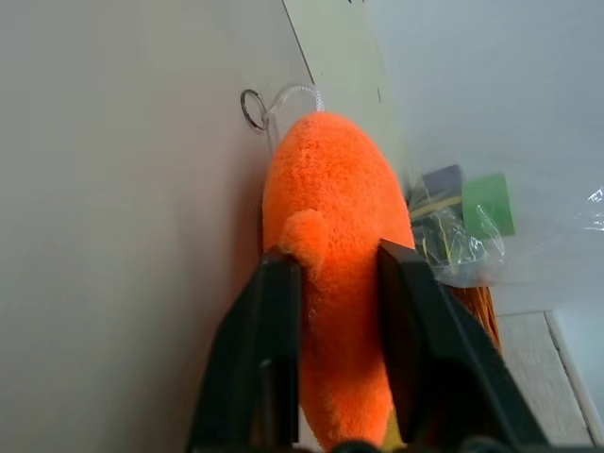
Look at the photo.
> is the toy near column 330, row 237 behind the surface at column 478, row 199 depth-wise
No.
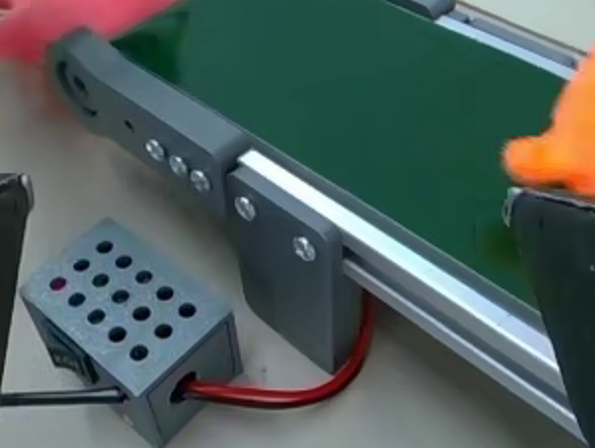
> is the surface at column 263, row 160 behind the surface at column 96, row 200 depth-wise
No.
